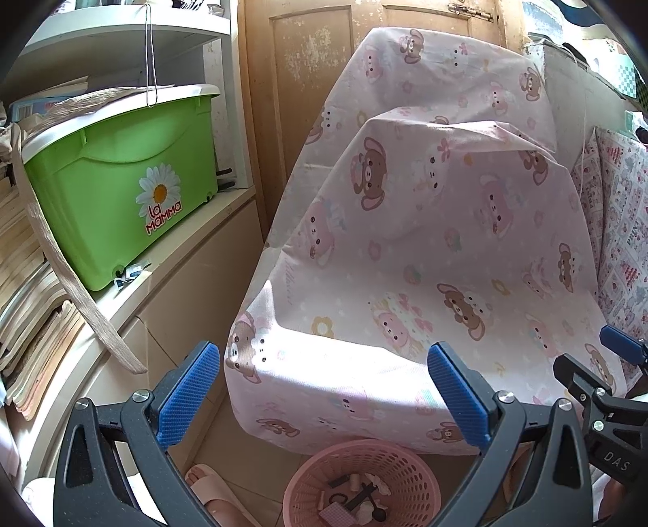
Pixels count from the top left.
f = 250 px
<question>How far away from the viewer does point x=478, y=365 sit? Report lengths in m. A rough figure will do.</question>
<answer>Somewhere near 0.21 meters.</answer>
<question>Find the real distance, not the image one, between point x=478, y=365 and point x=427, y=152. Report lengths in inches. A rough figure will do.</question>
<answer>~10 inches</answer>
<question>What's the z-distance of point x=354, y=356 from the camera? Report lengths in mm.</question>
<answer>Roughly 240 millimeters from the viewpoint.</answer>
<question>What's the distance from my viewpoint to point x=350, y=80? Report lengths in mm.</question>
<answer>Its depth is about 355 millimeters.</answer>
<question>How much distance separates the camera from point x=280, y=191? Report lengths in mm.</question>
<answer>774 millimeters, roughly.</answer>
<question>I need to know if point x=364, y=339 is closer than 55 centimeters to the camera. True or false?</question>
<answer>true</answer>
